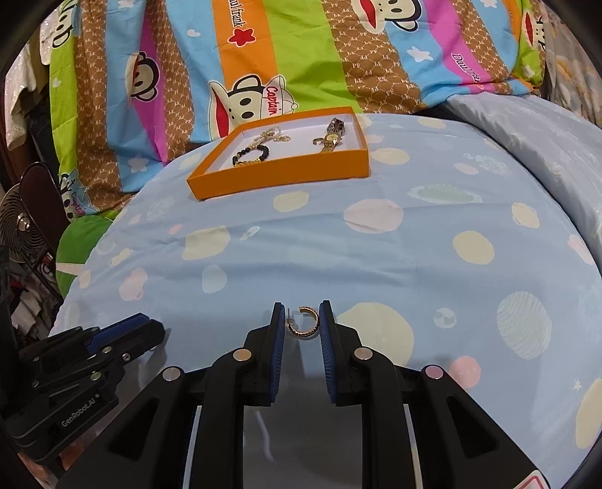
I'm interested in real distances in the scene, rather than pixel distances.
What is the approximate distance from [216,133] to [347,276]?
1.666 ft

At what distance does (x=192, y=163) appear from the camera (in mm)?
380

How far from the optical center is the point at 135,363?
0.439ft

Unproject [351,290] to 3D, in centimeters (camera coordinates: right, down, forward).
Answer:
(3.0, 2.3, 14.1)

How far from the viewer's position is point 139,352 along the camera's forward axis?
113mm

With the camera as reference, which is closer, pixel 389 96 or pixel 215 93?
pixel 389 96

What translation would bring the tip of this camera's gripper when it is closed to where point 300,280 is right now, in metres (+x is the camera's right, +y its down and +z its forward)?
(-0.003, -0.018, 0.026)

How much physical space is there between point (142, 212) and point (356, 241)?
0.33 meters

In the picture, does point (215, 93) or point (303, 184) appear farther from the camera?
point (215, 93)

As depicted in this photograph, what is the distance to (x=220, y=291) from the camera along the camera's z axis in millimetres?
164

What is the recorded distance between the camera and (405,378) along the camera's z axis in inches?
2.67

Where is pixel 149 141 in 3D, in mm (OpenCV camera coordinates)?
(-448, -326, 519)

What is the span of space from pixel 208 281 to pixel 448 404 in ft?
0.57

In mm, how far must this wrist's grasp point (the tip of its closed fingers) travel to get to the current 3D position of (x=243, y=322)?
42

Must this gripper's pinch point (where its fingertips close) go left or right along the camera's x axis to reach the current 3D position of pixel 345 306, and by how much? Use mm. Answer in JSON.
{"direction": "right", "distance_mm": 25}

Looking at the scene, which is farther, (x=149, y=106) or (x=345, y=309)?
(x=149, y=106)

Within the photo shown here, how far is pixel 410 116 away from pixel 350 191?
0.27 m

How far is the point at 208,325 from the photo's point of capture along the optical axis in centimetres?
14.6

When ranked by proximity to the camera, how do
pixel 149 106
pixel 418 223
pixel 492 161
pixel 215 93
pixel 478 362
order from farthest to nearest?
pixel 149 106 → pixel 215 93 → pixel 492 161 → pixel 418 223 → pixel 478 362

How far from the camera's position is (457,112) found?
31.8 cm

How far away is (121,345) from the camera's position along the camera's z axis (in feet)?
0.34

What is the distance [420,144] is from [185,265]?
308 millimetres

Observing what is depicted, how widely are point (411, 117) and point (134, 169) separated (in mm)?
708

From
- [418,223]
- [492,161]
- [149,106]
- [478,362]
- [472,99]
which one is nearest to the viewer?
[478,362]

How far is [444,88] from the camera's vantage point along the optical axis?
13.01 inches

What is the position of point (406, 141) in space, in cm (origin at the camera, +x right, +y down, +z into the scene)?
(13.9, -14.9, 26.4)

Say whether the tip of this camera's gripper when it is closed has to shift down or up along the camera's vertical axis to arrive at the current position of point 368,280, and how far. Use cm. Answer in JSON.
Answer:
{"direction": "up", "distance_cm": 1.9}
